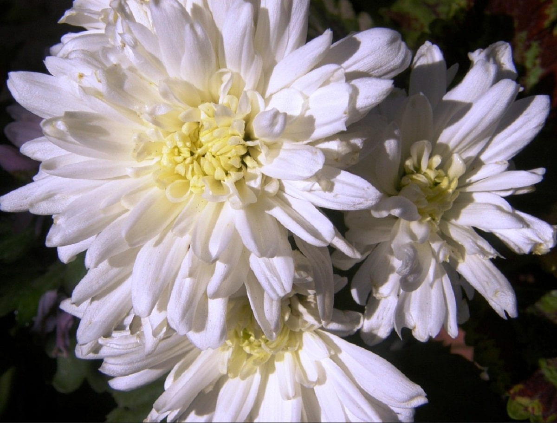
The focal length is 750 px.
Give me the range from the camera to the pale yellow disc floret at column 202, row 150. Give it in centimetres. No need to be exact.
15 cm
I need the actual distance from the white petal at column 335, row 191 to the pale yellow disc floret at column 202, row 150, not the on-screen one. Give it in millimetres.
29 mm
